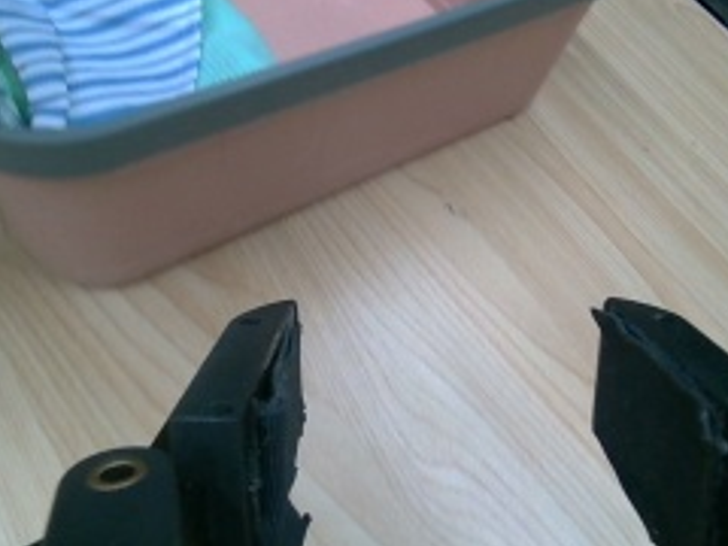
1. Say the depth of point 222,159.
215 mm
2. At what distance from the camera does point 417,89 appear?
251 mm
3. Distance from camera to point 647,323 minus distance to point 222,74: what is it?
-185 mm
